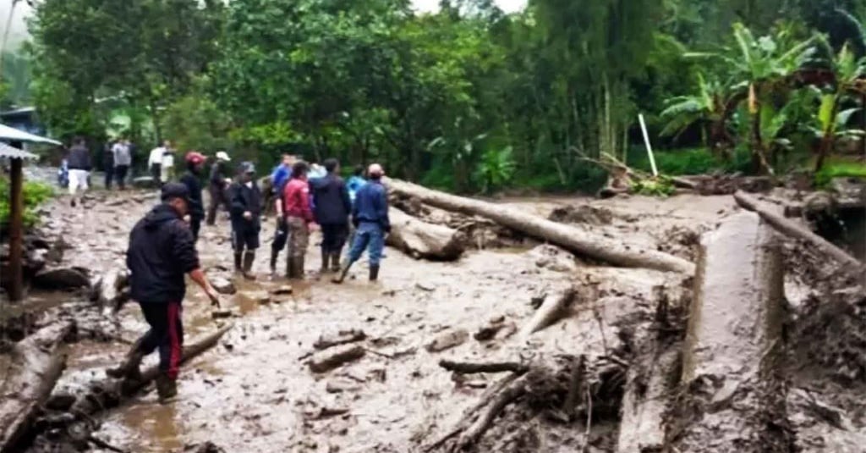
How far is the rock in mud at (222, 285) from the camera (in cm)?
1232.0
